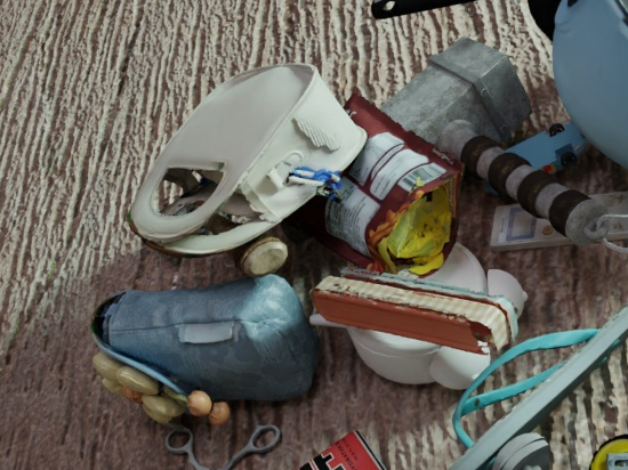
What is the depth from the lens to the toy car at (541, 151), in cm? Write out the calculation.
Edge pixels: (517, 156), (576, 126)
Actual size across the line of sight ≈ 6.3 cm
Apparent size = sqrt((576 - 517)^2 + (156 - 126)^2) = 66 px
Focal length ≈ 1050 px
Depth = focal length * actual size / apparent size = 1050 * 6.3 / 66 = 100.2 cm
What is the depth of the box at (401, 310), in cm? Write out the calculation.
Edge pixels: (314, 288), (517, 331)
Actual size across the line of sight ≈ 15.8 cm
Apparent size = sqrt((517 - 314)^2 + (331 - 288)^2) = 208 px
Depth = focal length * actual size / apparent size = 1050 * 15.8 / 208 = 79.8 cm
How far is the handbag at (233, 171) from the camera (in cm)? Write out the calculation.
Edge pixels: (146, 241), (330, 88)
Actual size across the line of sight ≈ 20.8 cm
Apparent size = sqrt((330 - 146)^2 + (241 - 88)^2) = 239 px
Depth = focal length * actual size / apparent size = 1050 * 20.8 / 239 = 91.4 cm
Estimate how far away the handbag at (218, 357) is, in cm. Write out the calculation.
Edge pixels: (94, 362), (317, 337)
Actual size across the line of sight ≈ 19.6 cm
Apparent size = sqrt((317 - 94)^2 + (362 - 337)^2) = 224 px
Depth = focal length * actual size / apparent size = 1050 * 19.6 / 224 = 91.9 cm
